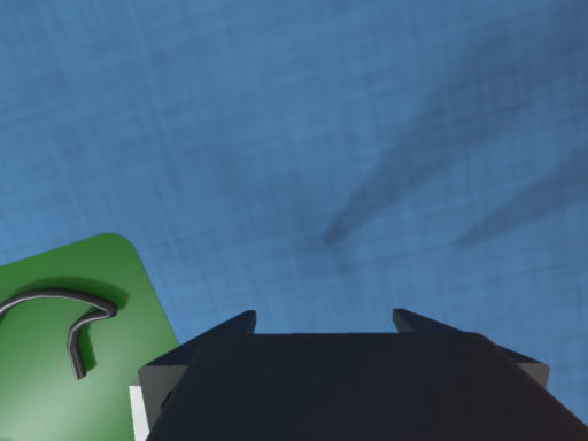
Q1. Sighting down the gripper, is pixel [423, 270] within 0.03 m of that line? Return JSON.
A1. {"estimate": false}

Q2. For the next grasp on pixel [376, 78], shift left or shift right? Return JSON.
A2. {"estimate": "right"}

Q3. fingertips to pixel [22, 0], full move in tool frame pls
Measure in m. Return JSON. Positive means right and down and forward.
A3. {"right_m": -0.141, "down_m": -0.145, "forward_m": 0.024}

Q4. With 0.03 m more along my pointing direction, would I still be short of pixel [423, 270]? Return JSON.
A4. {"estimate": false}

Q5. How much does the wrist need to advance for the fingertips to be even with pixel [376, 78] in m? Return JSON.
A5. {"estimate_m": 0.019}

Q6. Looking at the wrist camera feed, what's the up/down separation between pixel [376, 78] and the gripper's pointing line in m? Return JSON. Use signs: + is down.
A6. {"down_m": -0.109}

